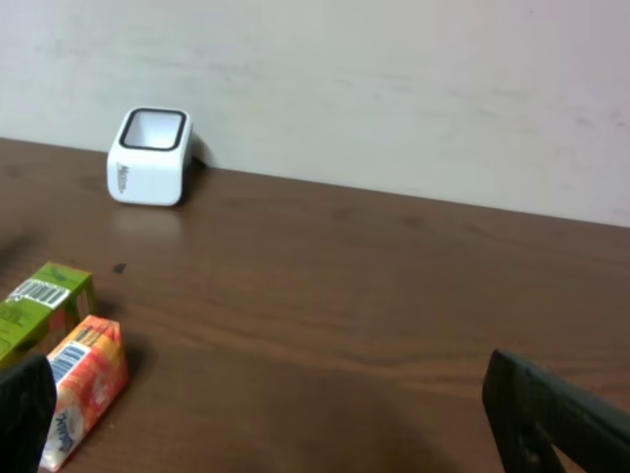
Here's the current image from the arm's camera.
Prompt: Which vertical edge of the picture, right or left, is furthest from the white scanner at [149, 160]?
[a] right
[b] left
Response: [a]

Prompt: Someone sharing the camera's viewpoint is told to glance toward the white scanner at [149, 160]. With 12 o'clock straight ahead, should they glance nearer 9 o'clock or 3 o'clock?
[a] 3 o'clock
[b] 9 o'clock
Response: [b]

